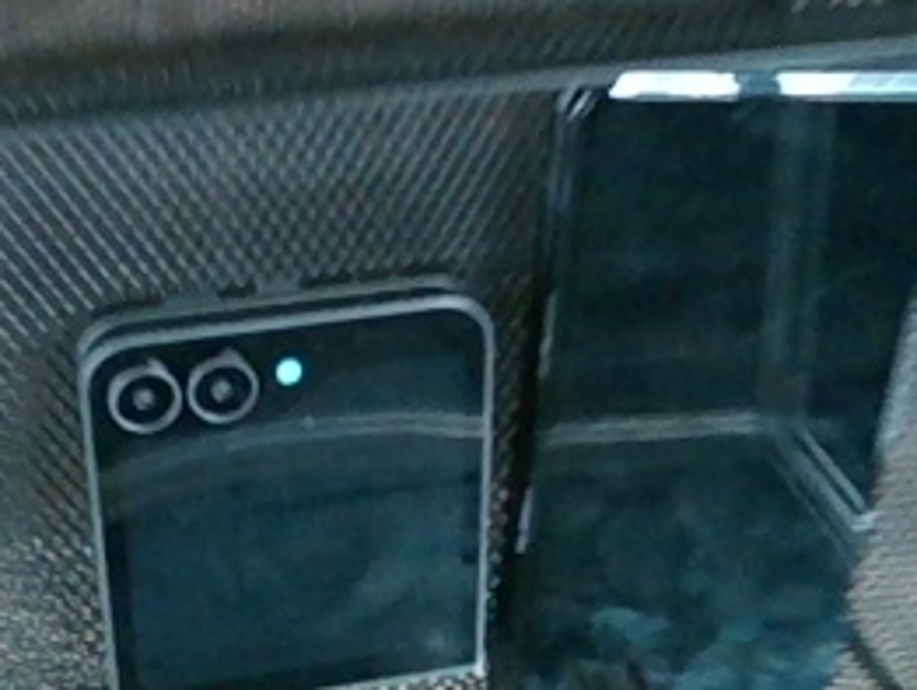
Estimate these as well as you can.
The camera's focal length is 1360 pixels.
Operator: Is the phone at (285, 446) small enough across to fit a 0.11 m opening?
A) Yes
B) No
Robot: A
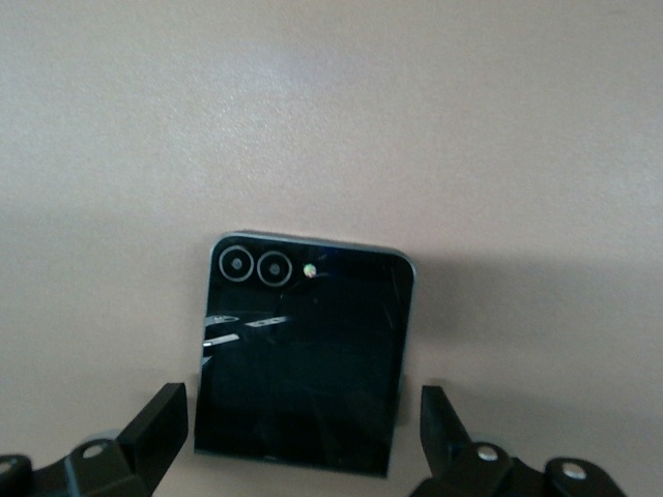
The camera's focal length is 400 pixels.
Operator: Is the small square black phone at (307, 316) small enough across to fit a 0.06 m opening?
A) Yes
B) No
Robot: B
